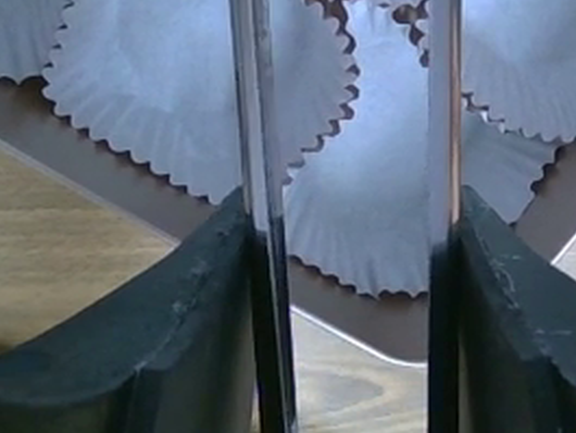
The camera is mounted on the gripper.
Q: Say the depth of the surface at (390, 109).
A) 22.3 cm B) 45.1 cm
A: A
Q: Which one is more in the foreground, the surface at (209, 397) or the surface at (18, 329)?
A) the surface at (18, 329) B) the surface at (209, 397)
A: B
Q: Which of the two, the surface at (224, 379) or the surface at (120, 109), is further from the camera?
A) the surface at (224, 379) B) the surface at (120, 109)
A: B
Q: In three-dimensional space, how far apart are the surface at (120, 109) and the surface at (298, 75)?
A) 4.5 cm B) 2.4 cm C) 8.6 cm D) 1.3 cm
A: A
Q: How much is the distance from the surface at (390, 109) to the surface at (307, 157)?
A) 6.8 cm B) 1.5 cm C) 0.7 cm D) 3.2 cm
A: D
